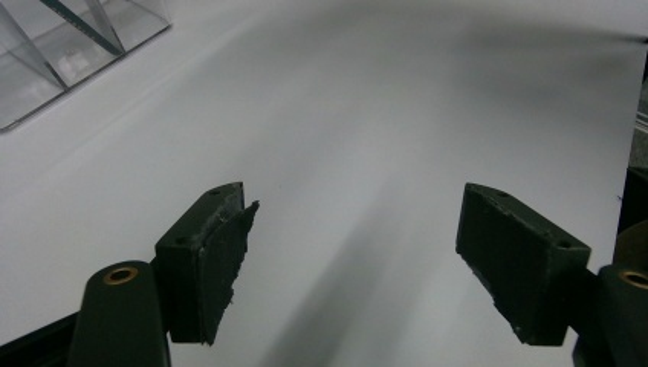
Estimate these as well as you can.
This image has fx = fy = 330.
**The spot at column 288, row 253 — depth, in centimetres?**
16

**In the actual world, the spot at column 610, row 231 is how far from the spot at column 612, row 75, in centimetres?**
14

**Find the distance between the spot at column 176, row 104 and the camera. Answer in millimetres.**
203

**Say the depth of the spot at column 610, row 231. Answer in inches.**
7

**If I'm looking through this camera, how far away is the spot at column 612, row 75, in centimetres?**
25

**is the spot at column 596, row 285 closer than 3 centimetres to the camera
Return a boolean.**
False

